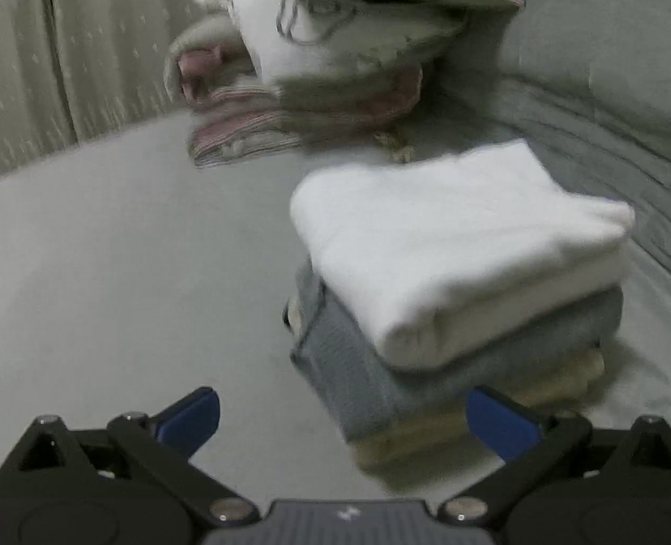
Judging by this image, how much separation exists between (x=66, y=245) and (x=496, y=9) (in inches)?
30.80

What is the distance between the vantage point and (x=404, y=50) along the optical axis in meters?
0.593

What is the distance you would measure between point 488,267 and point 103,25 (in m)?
2.311

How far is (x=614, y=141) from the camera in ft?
1.327

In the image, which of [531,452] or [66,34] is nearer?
[531,452]

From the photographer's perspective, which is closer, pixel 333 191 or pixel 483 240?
pixel 483 240

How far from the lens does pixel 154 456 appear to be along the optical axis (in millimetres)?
74

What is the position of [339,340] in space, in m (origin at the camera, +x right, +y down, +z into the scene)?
(0.002, 0.037, 0.217)

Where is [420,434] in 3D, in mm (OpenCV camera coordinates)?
(48, 93, 209)

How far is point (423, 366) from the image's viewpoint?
19.2 cm

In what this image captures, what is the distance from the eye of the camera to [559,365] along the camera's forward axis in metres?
0.231

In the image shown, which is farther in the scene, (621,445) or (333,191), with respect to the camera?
(333,191)

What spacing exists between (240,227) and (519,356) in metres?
0.367

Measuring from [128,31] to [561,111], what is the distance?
6.975 feet

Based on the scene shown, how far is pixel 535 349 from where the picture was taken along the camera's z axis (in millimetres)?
209

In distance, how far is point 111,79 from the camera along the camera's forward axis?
1718 millimetres

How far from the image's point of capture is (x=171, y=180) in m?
0.650
